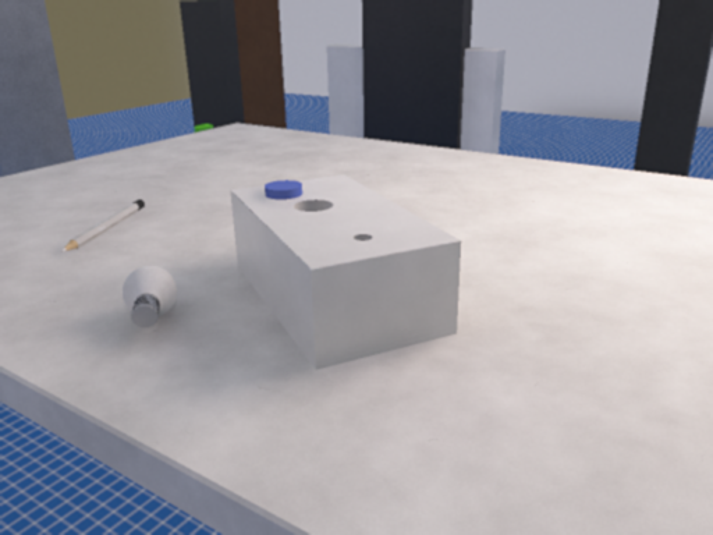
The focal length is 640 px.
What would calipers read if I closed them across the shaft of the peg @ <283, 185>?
~2.8 cm
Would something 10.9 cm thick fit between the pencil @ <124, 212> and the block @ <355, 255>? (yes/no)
yes
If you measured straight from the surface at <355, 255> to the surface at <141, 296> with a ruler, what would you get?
~15.0 cm
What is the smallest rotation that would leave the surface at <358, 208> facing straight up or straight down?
~0 deg
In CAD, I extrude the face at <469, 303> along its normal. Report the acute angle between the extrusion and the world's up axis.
~0 deg
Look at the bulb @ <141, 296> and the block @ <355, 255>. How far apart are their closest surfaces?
~5.8 cm
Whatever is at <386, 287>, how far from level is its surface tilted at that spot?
~90 deg
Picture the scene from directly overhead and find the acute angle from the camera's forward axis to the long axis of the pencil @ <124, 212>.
~11 deg
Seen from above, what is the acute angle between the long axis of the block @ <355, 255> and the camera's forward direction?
~24 deg
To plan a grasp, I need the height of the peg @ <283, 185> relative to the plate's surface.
~0.7 cm
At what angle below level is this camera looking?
~23 deg
